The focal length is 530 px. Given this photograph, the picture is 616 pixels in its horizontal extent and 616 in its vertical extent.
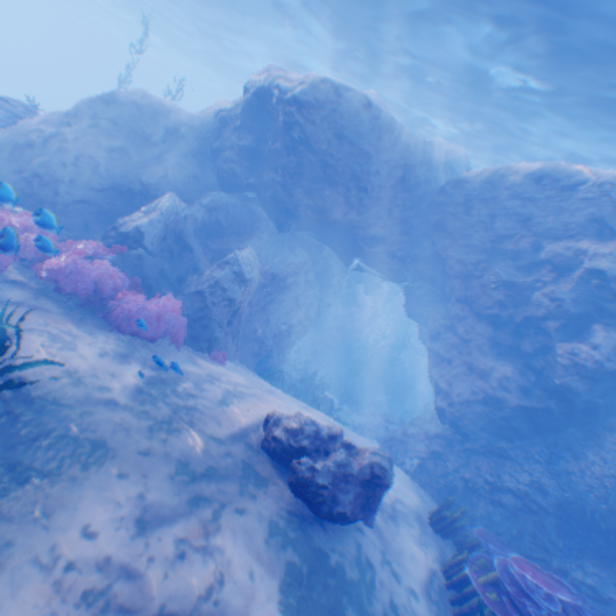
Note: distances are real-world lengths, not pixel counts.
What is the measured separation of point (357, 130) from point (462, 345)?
6101 millimetres

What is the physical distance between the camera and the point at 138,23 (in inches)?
1728

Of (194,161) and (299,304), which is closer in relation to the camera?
(194,161)

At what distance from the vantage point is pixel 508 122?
2195cm

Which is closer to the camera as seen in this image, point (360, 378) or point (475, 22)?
point (475, 22)

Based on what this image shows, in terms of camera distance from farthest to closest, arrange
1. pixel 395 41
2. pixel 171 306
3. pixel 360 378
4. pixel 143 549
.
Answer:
pixel 360 378 → pixel 395 41 → pixel 171 306 → pixel 143 549

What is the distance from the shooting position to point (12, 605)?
4.59m

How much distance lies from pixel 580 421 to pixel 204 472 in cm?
917

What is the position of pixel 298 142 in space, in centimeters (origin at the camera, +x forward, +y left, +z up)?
(1280, 30, 412)

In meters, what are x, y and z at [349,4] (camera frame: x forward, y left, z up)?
(18.51, -1.39, 10.93)

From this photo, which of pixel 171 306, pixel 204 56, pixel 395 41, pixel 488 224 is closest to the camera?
pixel 171 306

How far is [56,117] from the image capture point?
13314 mm

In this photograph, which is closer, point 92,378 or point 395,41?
point 92,378

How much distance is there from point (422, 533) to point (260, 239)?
7956 millimetres

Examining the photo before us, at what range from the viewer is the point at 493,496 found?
12.0 metres

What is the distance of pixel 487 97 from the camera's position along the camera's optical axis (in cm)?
2056

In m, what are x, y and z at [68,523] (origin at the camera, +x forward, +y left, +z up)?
(5.33, 2.51, -2.22)

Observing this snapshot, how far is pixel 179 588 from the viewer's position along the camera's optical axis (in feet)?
17.7

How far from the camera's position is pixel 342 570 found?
6.89 metres

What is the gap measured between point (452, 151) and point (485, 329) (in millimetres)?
7334

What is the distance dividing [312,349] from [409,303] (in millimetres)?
5203

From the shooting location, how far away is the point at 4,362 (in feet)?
23.1

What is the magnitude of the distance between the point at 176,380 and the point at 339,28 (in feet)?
59.8
